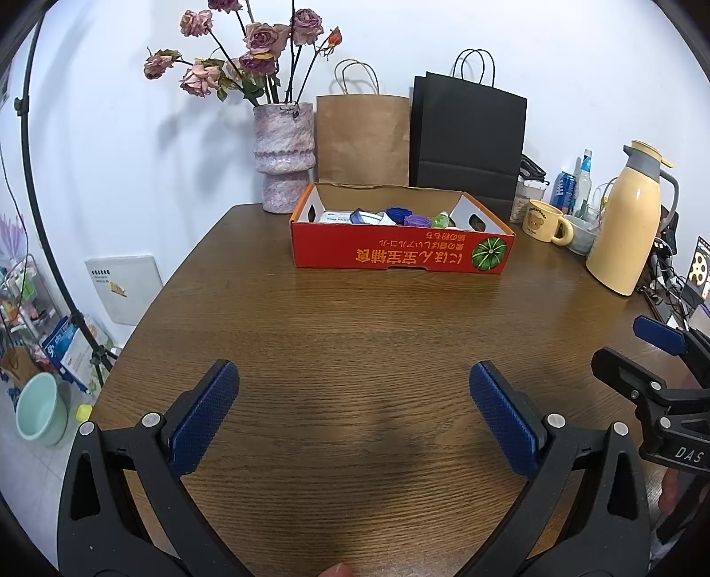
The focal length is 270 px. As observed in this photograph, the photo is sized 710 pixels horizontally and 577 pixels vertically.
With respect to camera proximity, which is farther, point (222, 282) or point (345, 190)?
point (345, 190)

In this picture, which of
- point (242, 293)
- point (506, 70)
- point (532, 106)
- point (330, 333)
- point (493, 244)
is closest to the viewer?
point (330, 333)

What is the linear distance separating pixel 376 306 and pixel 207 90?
1.467 ft

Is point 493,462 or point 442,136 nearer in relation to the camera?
point 493,462

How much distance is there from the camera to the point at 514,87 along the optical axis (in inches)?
19.09

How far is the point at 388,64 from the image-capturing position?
474 millimetres

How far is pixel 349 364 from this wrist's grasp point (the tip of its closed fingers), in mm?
124

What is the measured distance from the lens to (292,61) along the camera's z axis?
35.7 cm

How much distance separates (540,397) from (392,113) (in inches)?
22.14

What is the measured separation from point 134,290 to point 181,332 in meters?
0.79

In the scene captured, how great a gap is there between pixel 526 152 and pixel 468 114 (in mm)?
277

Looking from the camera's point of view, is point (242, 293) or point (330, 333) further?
point (242, 293)

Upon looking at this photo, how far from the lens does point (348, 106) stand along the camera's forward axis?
0.49 m

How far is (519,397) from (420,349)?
0.19m

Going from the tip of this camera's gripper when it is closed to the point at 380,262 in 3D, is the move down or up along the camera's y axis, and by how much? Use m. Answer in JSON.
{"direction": "up", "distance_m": 0.060}

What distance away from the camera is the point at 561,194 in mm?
615

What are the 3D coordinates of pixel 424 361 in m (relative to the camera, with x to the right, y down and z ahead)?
(0.069, 0.078, 0.250)

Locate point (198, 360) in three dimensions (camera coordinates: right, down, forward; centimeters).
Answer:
(-15.5, 7.9, 23.5)

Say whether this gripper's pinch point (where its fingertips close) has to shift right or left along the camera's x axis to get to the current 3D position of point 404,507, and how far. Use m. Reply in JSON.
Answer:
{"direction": "right", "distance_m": 0.036}

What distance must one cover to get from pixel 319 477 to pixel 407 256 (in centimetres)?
29.4

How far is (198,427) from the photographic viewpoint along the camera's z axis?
6.7 centimetres

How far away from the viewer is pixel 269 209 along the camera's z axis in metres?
0.56

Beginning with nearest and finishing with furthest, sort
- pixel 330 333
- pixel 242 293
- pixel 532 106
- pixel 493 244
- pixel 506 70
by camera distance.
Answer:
1. pixel 330 333
2. pixel 242 293
3. pixel 493 244
4. pixel 506 70
5. pixel 532 106

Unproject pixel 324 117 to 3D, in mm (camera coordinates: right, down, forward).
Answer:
(-62, -354, 513)

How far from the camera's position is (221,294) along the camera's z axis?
32.5 cm

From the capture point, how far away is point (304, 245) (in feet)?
1.18

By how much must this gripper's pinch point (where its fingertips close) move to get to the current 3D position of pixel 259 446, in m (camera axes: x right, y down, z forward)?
(-0.071, 0.091, 0.041)
